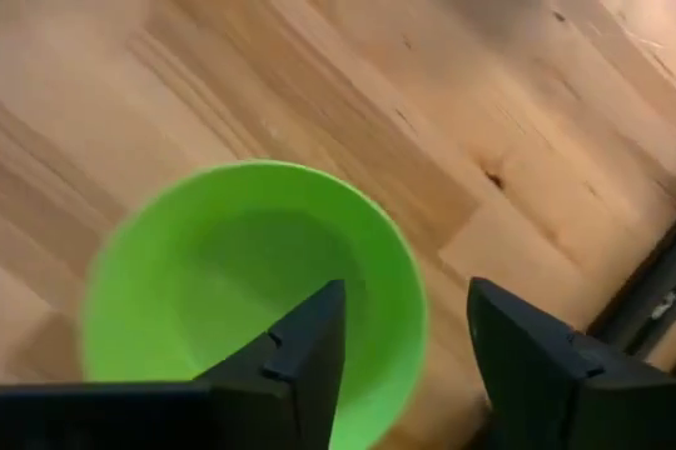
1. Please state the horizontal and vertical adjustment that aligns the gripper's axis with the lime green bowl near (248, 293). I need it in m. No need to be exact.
Left: 0.07 metres, down: 0.04 metres.
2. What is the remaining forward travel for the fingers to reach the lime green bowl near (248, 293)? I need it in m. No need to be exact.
0.07 metres.
